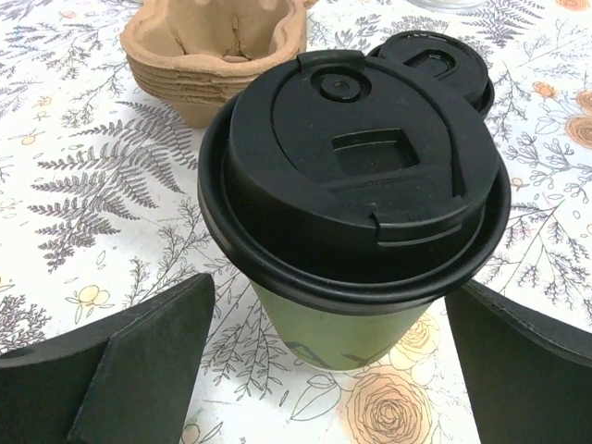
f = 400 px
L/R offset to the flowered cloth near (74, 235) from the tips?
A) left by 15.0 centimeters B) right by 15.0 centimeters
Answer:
A
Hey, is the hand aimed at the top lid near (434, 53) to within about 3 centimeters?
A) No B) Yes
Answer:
A
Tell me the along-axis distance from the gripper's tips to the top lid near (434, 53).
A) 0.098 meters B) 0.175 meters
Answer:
B
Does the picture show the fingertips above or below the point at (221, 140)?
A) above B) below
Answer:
B
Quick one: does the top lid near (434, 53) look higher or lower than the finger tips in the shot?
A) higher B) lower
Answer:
A
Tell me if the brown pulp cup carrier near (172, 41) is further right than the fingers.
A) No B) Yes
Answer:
A
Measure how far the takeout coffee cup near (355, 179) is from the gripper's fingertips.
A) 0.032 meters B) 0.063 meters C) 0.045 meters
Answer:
B
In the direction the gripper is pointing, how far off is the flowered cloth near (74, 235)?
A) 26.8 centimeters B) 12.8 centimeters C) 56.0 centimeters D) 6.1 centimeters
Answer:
D
